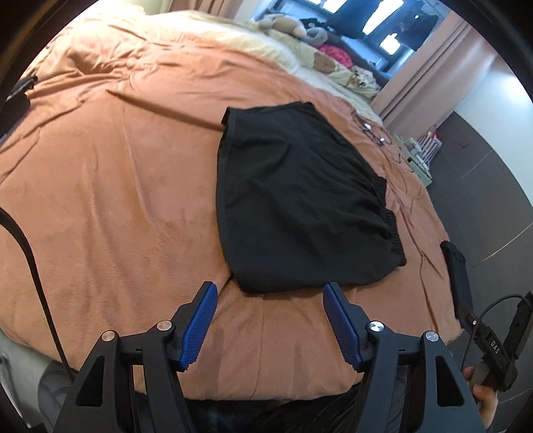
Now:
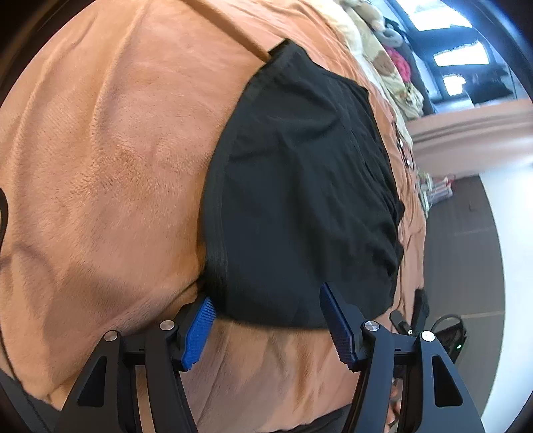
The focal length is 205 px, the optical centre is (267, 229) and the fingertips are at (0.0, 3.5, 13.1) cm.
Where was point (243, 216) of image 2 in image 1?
[244, 235]
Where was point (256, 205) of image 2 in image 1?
[250, 226]
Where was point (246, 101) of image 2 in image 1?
[222, 168]
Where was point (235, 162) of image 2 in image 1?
[229, 208]
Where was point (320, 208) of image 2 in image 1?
[294, 212]
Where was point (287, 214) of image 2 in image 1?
[272, 224]
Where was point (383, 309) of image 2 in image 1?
[391, 266]
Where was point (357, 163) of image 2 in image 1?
[319, 168]
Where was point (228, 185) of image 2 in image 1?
[231, 221]
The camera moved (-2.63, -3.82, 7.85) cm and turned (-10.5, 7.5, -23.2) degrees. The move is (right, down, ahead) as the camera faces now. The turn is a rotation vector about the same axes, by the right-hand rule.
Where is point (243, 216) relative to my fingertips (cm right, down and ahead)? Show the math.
Same point in image 1: (244, 235)
Lens distortion: small
Corrected for the turn = (244, 235) rotated by (10.5, -7.5, 23.2) degrees = (224, 182)
Parallax in y = 182 - 216 = -34 px
Pixels from centre = 182 - 229 = -47 px
Depth = (focal length * move down - pixels from centre * move ahead) / parallax = (205 * (-3.82) - (-47) * 7.85) / (-34) = (-783.1 - (-368.95)) / (-34) = -414.15 / (-34) = 12.2 cm
Right of the camera = (x - centre x) * depth / focal length = (243 - 267) * 12.2 / 205 = -1.4 cm
Down from the camera = (y - centre y) * depth / focal length = (216 - 229) * 12.2 / 205 = -0.8 cm
Offset = (right, down, depth) - fingertips = (-1.4, -0.8, 12.2) - (0.0, 3.5, 13.1) = (-1.4, -4.3, -0.9) cm
If I closed now, would that point be between the fingertips? no
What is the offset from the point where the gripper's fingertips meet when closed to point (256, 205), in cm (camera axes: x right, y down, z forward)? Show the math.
Same point in image 1: (250, 226)
Lens distortion: small
Corrected for the turn = (250, 226) rotated by (10.5, -7.5, 23.2) degrees = (233, 176)
Parallax in y = 176 - 205 = -29 px
Pixels from centre = 176 - 229 = -53 px
Depth = (focal length * move down - pixels from centre * move ahead) / parallax = (205 * (-3.82) - (-53) * 7.85) / (-29) = (-783.1 - (-416.05)) / (-29) = -367.05 / (-29) = 12.7 cm
Right of the camera = (x - centre x) * depth / focal length = (256 - 267) * 12.7 / 205 = -0.7 cm
Down from the camera = (y - centre y) * depth / focal length = (205 - 229) * 12.7 / 205 = -1.5 cm
Offset = (right, down, depth) - fingertips = (-0.7, -1.5, 12.7) - (0.0, 3.5, 13.1) = (-0.7, -5.0, -0.4) cm
If I closed now, would that point be between the fingertips? no
